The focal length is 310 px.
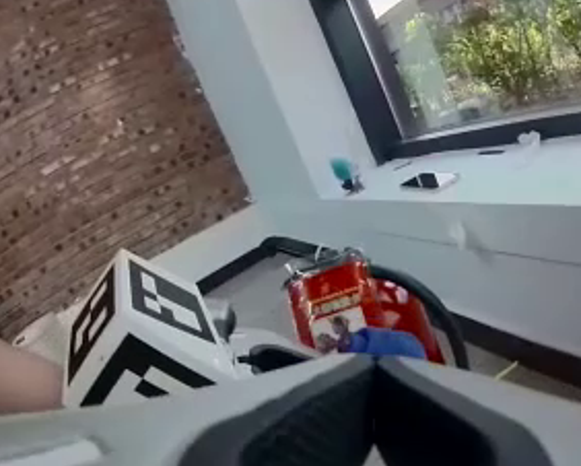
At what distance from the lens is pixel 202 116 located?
192.6 cm

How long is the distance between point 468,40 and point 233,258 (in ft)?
5.873

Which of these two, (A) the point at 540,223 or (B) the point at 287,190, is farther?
(B) the point at 287,190

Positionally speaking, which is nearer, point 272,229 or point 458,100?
point 458,100

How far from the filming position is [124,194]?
1.851 meters

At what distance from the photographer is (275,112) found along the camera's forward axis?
0.990m

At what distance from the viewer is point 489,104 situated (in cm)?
66.8

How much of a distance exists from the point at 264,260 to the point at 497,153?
5.532 ft

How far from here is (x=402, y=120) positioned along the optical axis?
1015 mm

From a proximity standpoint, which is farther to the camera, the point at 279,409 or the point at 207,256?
the point at 207,256

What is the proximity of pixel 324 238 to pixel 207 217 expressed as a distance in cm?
108.2

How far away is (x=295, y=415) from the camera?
0.073 metres

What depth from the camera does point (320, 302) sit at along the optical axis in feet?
0.994

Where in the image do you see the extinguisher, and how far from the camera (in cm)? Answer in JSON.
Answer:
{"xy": [345, 304], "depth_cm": 29.2}

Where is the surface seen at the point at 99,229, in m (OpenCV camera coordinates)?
(-1.136, -0.005, 1.830)

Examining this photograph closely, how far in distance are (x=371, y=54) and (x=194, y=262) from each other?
1582 mm

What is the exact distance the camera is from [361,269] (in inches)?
11.61

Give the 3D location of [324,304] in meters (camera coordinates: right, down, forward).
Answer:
(0.031, 0.069, 0.301)
